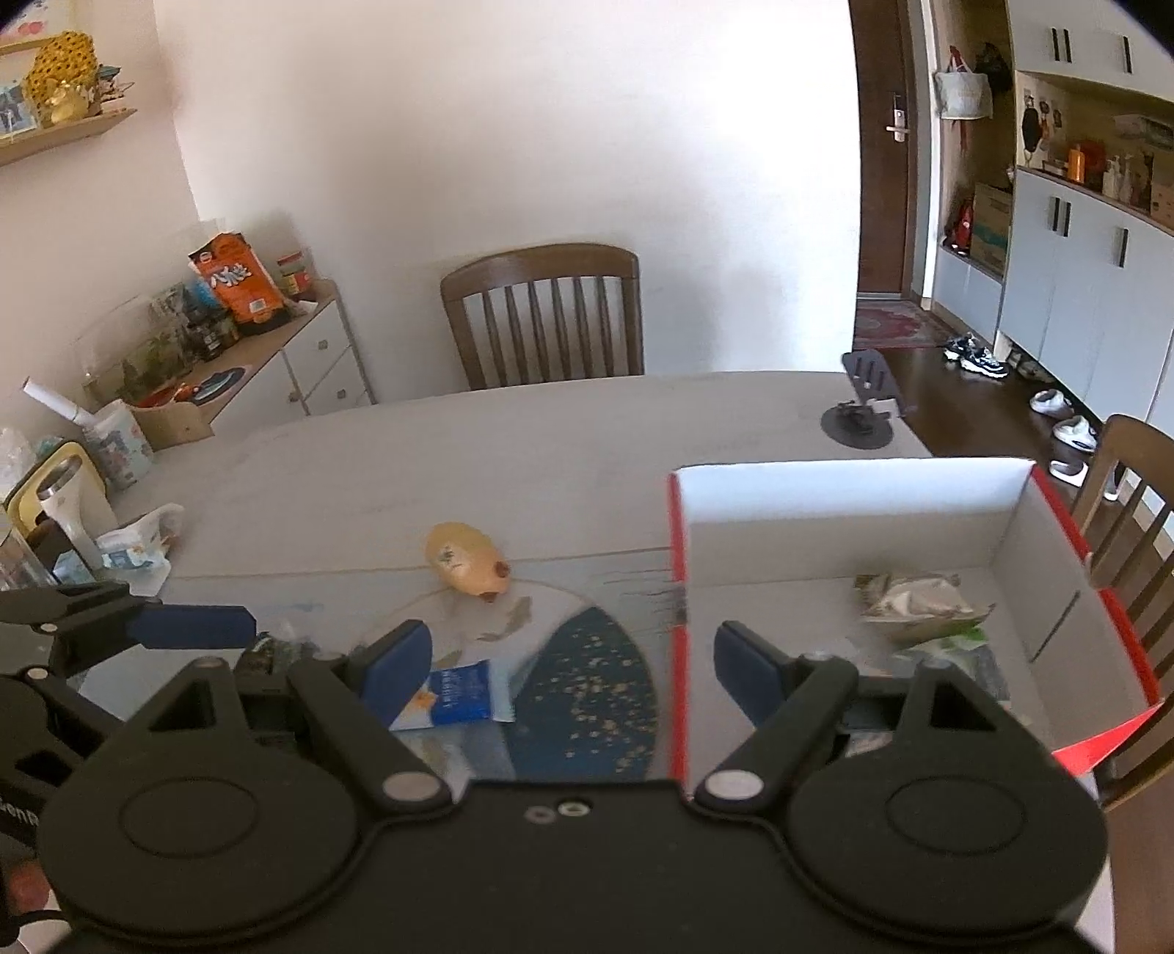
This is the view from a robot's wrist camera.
How wide does the yellow toy at x=458, y=551 measure? Report lengths in meters.
Answer:
approximately 0.048 m
Work out how far the yellow toy at x=458, y=551 is from the camera's viewpoint. Report lengths in meters.
Answer:
approximately 0.405 m
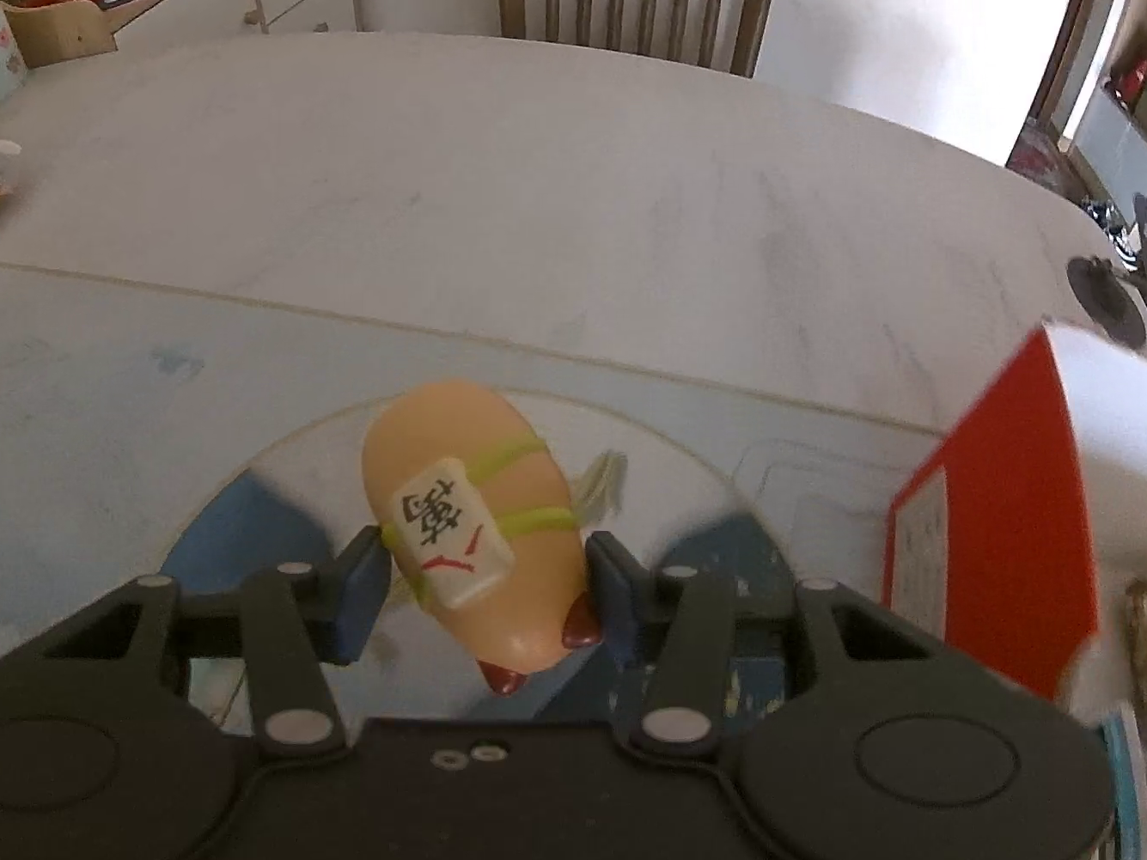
How wide does the rounded orange toy at x=468, y=494 measure? Report lengths in meters.
Answer:
approximately 0.038 m
Work out how far the rounded orange toy at x=468, y=494 is from the camera's viewpoint. Report lengths in meters.
Answer:
approximately 0.123 m
